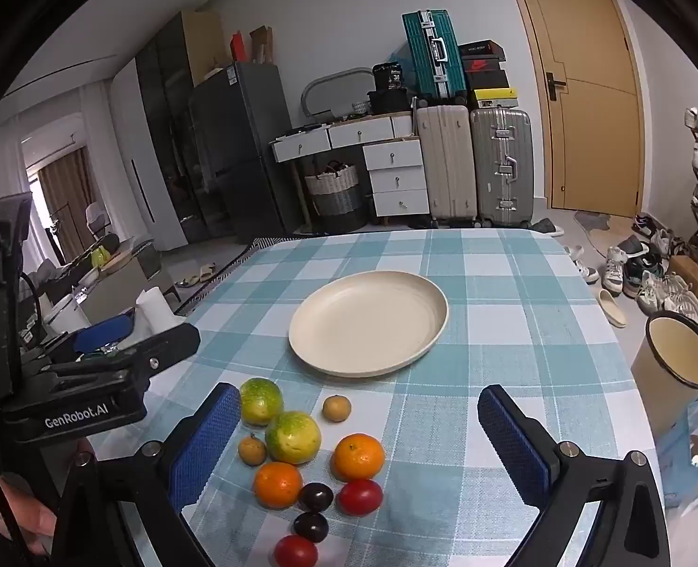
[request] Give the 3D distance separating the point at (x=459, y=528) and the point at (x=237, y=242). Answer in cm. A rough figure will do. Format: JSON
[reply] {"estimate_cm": 260}
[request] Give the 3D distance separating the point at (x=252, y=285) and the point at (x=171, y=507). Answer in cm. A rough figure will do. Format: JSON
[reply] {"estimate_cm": 53}
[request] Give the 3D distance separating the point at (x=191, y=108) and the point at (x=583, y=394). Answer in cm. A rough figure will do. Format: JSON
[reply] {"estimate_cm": 280}
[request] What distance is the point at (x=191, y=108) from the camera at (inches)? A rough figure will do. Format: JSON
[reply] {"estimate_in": 73}
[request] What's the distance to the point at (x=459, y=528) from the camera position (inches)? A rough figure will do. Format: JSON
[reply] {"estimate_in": 5}
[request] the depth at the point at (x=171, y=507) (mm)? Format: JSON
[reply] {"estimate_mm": 41}
